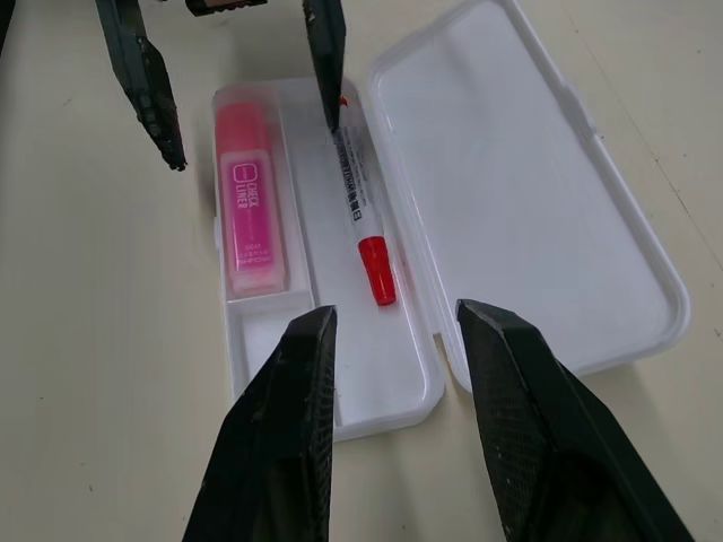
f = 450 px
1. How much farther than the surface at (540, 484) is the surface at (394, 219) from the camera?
16.3 cm
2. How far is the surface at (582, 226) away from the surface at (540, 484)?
13.8 cm
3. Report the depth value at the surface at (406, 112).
23.9 cm
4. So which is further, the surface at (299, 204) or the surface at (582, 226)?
The surface at (299, 204)
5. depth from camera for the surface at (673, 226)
24.7 cm
